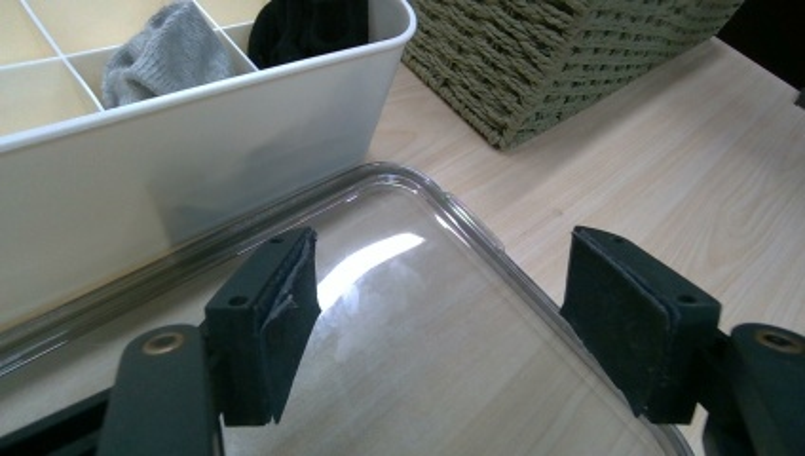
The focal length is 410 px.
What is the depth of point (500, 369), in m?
0.17
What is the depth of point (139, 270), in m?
0.16
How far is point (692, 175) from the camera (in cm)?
28.8
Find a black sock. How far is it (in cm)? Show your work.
Position in the image: (308, 27)
Edge pixels: (251, 34), (369, 34)
Apparent span = 369 - 251 = 118 px
Actual span ~ 5.0 cm
Distance from the camera = focal length * actual span / apparent span = 410 * 5.0 / 118 = 17.4 cm
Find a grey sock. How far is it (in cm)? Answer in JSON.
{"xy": [166, 52], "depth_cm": 13.3}
